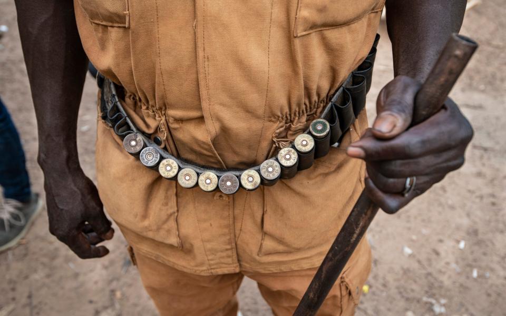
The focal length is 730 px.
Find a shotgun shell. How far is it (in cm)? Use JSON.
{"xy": [304, 150], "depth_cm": 81.4}
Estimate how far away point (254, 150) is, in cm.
83.9
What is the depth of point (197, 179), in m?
0.845
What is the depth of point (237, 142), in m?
0.823
